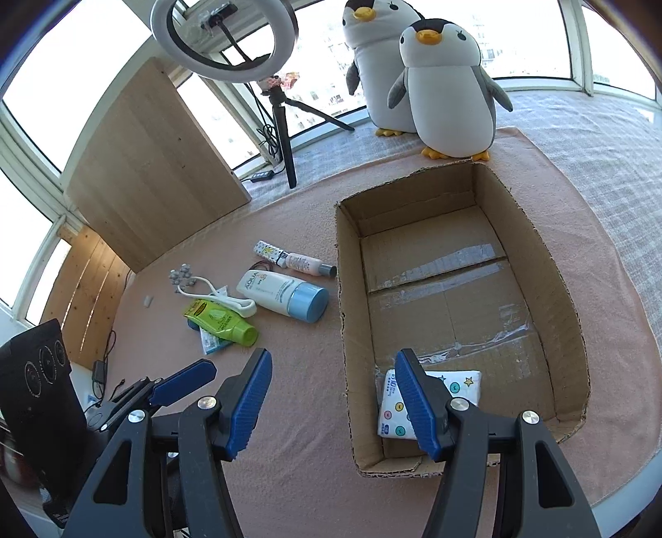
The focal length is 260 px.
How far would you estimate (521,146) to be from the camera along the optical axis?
0.887 feet

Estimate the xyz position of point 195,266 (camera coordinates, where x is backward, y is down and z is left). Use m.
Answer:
(-0.484, -0.043, 0.290)

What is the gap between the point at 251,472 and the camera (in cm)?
22.3

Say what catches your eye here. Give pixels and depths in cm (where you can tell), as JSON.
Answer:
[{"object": "tissue pack", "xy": [395, 410], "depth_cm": 17.1}, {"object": "cardboard box", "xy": [562, 290]}, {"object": "tripod", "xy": [225, 37]}]

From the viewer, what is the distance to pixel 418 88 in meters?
0.24

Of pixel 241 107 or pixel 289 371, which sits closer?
pixel 289 371

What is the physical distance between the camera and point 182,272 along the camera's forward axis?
43.1 cm

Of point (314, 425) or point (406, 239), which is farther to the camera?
point (406, 239)

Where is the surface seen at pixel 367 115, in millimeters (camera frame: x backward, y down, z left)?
(-470, -381, -79)

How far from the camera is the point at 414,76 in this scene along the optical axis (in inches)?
9.05

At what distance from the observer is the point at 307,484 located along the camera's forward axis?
196mm

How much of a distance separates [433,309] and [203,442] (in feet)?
0.72

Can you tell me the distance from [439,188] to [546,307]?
168mm

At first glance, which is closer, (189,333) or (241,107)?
(189,333)

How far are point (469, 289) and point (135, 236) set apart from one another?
2.638 feet

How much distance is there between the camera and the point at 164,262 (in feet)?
1.94

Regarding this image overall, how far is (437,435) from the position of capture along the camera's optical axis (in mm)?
63

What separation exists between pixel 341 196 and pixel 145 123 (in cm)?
45.8
